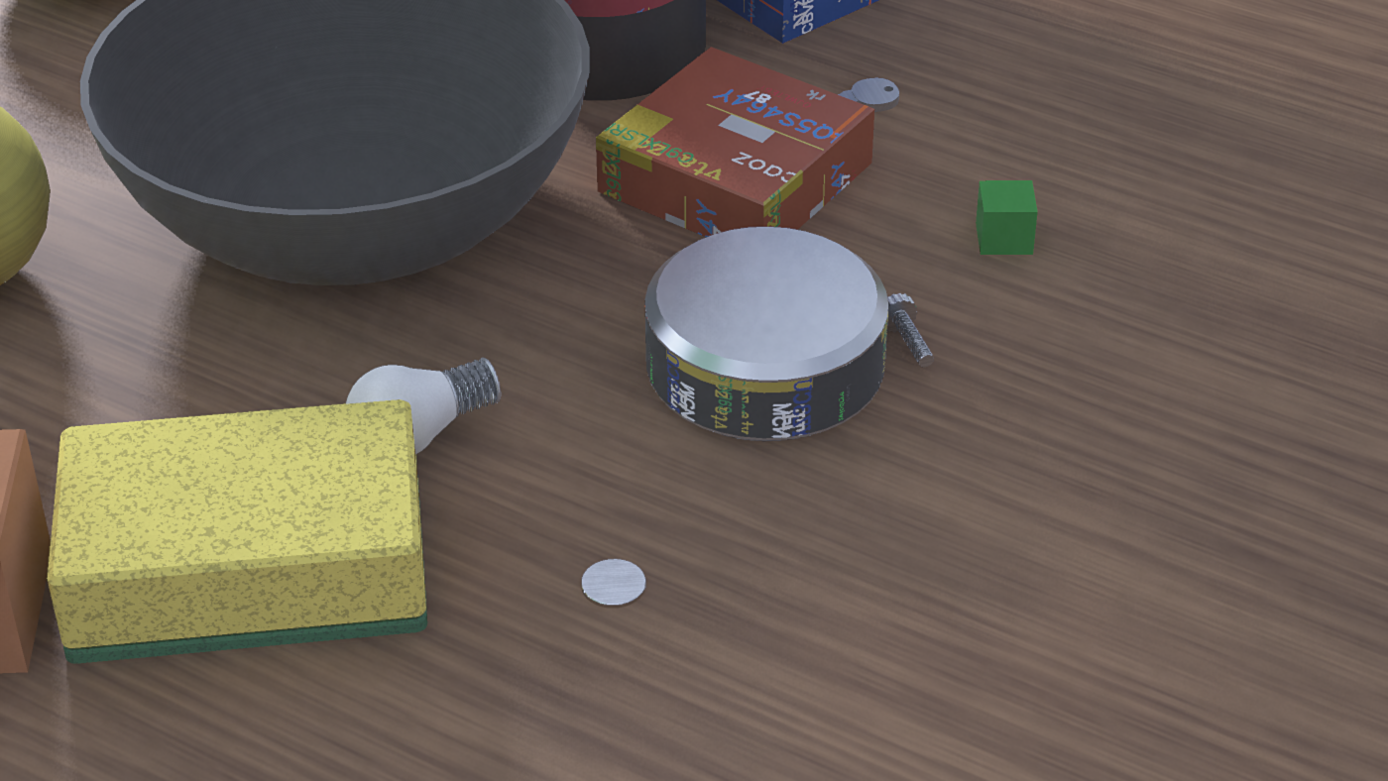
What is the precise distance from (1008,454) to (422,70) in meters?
0.30

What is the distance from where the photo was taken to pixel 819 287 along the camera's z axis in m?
0.89

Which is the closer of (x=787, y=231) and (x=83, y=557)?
(x=83, y=557)

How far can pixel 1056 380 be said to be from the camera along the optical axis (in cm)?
90.7

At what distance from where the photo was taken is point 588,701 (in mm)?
790

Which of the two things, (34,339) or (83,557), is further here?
(34,339)

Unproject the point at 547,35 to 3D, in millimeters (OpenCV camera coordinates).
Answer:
(-56, -137, 982)

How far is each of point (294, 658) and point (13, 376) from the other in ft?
0.59

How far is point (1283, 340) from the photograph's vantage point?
0.92 m

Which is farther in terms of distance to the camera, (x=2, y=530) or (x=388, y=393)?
(x=388, y=393)

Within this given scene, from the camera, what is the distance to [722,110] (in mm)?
989

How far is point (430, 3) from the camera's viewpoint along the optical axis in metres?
1.01

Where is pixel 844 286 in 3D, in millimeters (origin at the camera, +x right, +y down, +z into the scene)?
(52, -36, 892)

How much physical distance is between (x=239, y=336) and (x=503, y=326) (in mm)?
96

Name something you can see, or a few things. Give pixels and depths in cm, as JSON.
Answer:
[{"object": "bolt", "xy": [904, 324], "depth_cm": 91.6}, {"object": "box", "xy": [734, 148], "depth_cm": 97.0}]

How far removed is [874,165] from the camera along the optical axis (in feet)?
3.31

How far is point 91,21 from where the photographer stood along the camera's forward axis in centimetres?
109.0

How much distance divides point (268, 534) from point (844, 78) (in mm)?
369
